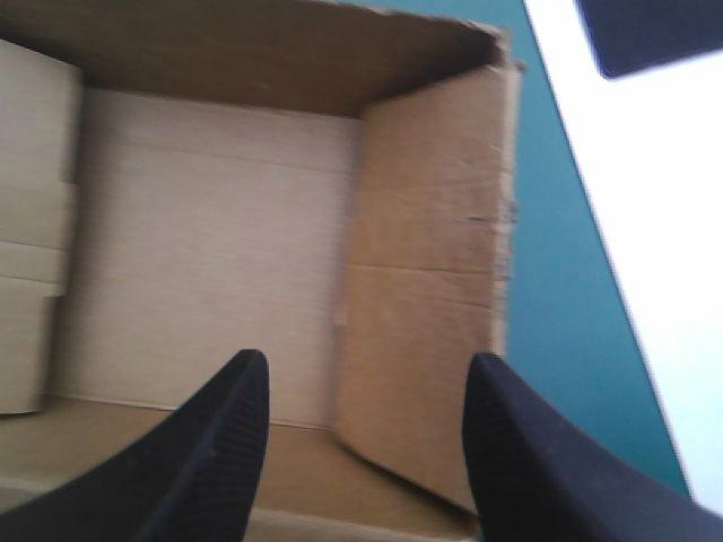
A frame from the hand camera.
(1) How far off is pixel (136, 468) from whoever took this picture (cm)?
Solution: around 7.5 cm
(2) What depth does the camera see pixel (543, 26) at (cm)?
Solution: around 32.3 cm
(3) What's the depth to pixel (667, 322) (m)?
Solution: around 0.304 m
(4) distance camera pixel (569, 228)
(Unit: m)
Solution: around 0.309 m
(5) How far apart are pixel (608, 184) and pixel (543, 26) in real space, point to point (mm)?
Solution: around 98 mm
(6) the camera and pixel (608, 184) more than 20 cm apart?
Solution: yes
